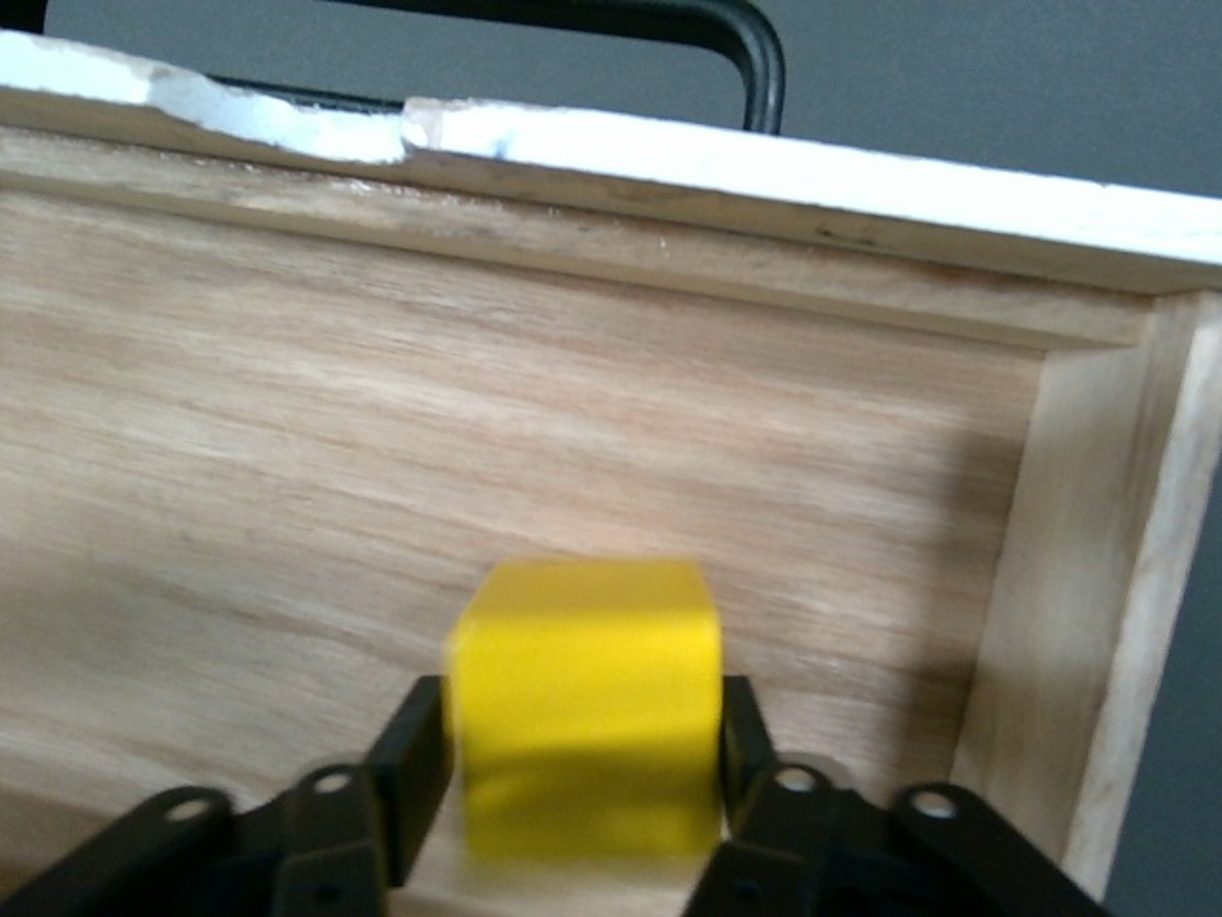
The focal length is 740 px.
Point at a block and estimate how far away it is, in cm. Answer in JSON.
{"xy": [590, 705], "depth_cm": 13.4}
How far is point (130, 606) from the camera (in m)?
0.20
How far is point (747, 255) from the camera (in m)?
0.14
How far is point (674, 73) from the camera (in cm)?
16.8
